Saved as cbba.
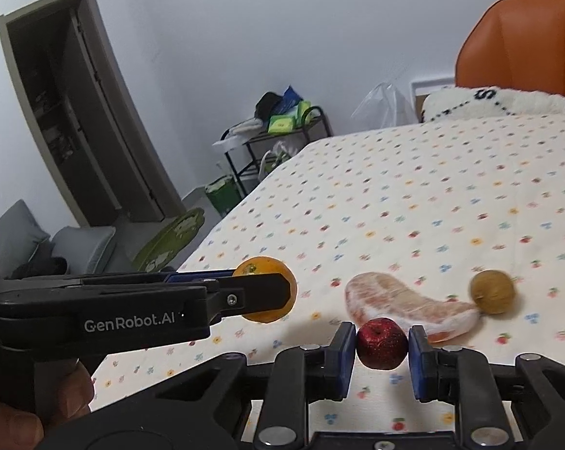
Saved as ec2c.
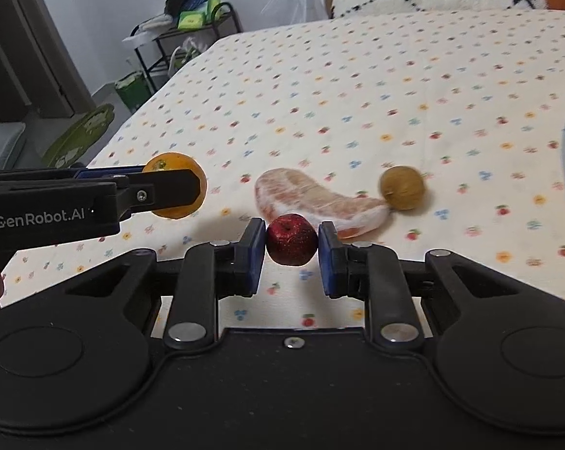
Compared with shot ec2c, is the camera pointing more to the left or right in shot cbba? left
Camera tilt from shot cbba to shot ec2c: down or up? down
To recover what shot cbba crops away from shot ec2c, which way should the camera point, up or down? down
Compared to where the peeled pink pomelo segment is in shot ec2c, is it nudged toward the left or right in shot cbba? right
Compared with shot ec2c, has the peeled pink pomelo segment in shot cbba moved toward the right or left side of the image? right
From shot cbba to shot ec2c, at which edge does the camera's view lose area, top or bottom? top
